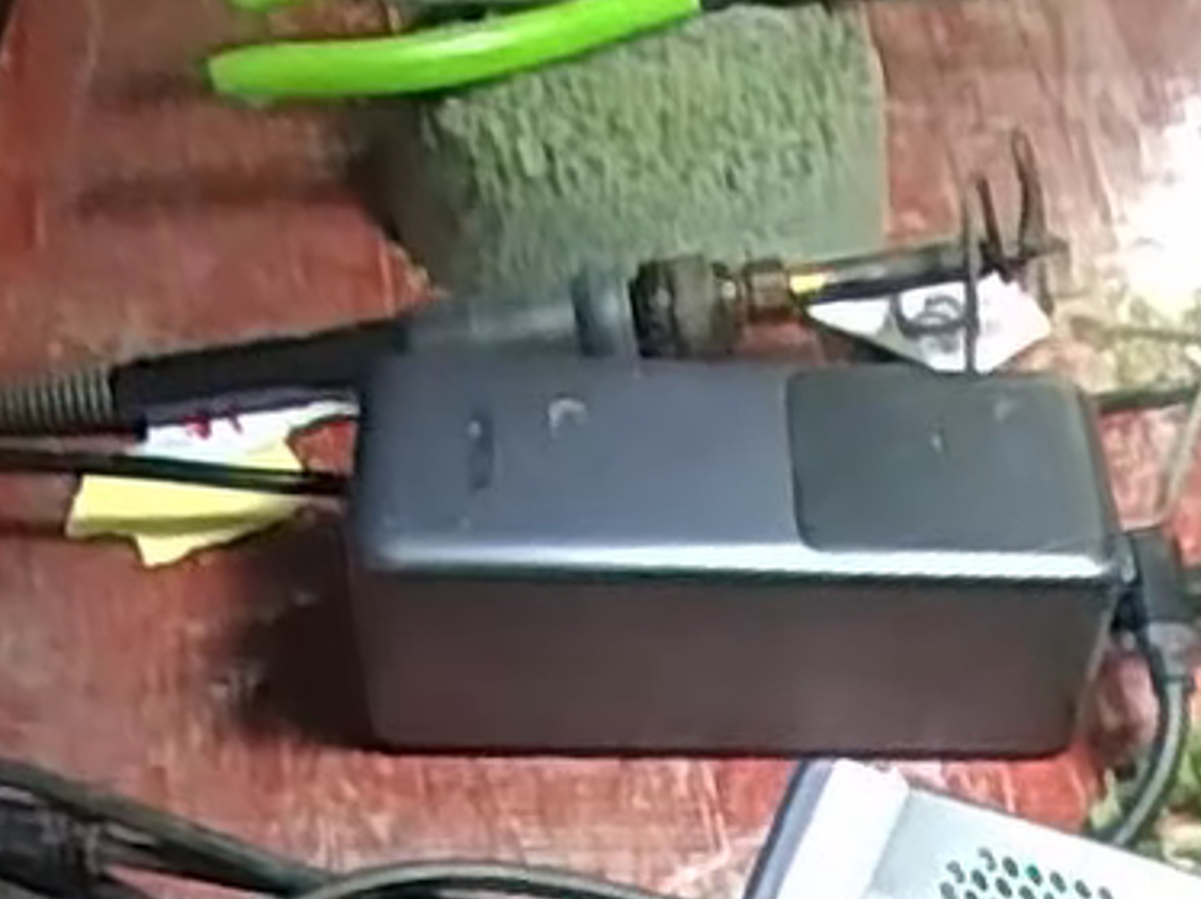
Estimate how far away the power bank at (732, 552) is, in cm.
38.4
